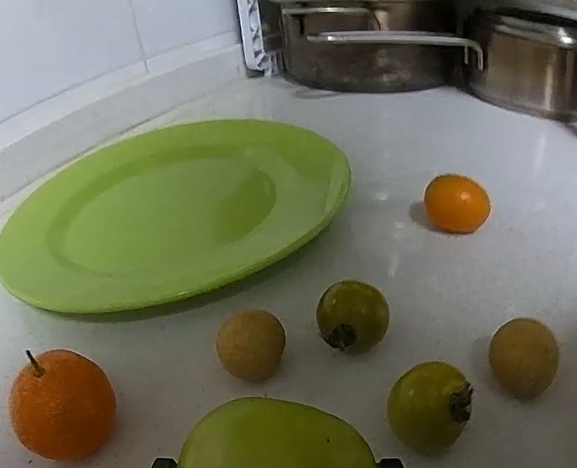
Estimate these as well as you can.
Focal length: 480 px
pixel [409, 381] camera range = 14.0 centimeters
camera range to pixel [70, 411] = 13.9 centimeters
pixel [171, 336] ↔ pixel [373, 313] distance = 8.9 centimeters
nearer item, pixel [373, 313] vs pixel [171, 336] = Pixel [373, 313]
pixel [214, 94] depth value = 51.8 centimeters
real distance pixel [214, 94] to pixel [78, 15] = 17.9 centimeters
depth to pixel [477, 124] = 39.0 centimeters
